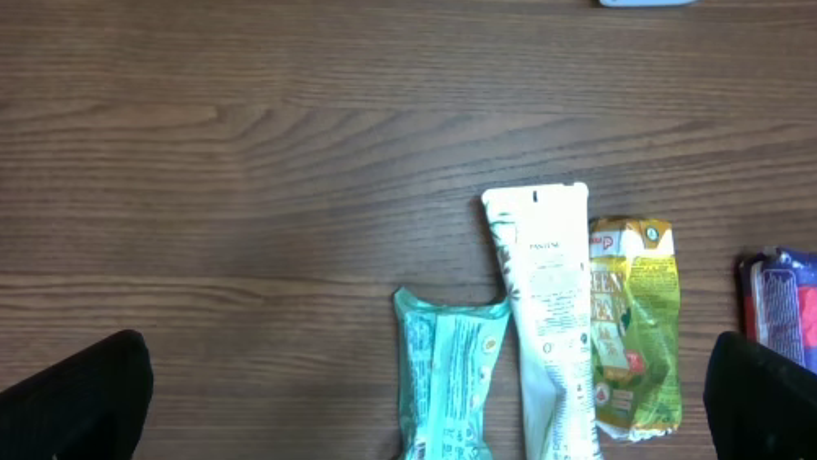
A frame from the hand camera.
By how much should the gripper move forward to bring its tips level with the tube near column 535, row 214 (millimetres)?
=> 237 millimetres in the pointing direction.
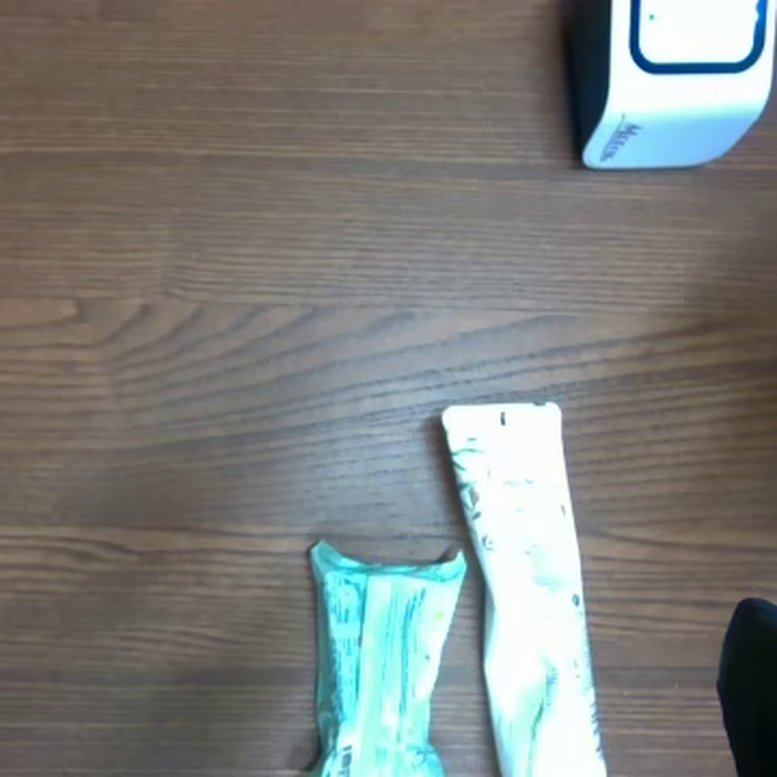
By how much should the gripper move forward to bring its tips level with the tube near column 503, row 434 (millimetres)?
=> 240 millimetres in the pointing direction.
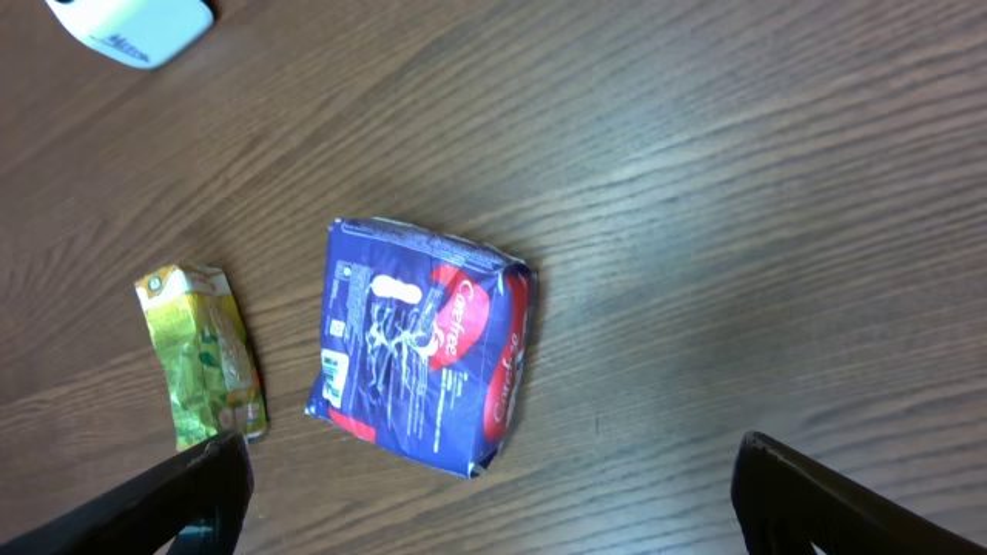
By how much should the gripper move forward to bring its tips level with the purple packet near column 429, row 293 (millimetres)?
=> 170 millimetres in the pointing direction.
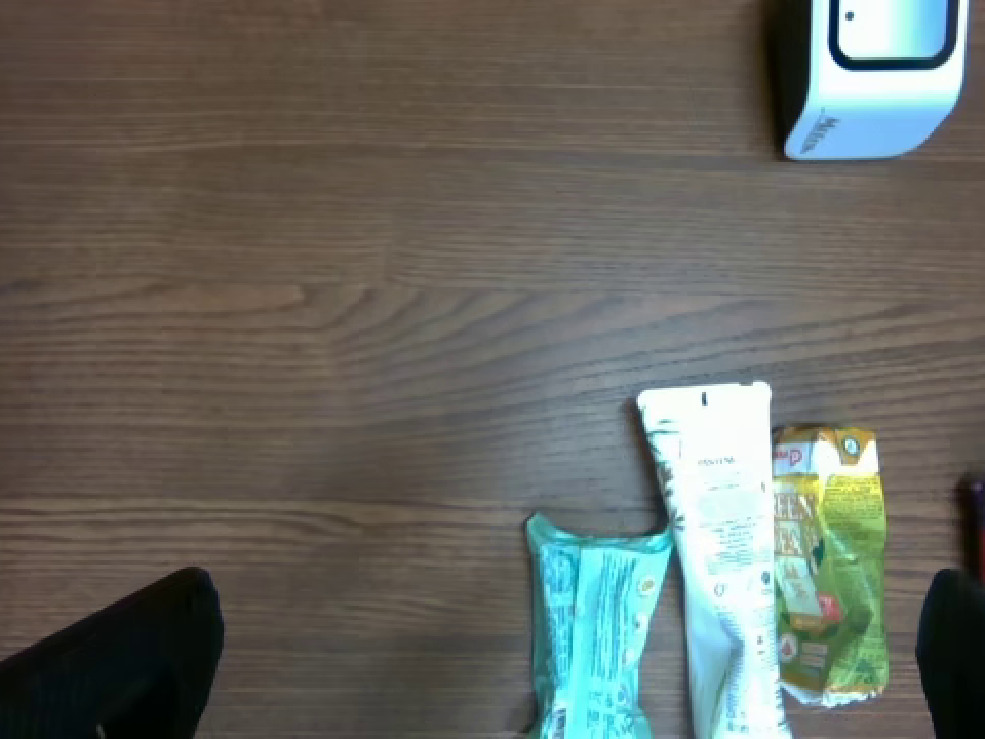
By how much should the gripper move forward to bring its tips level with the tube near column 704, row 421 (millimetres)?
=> 238 millimetres in the pointing direction.
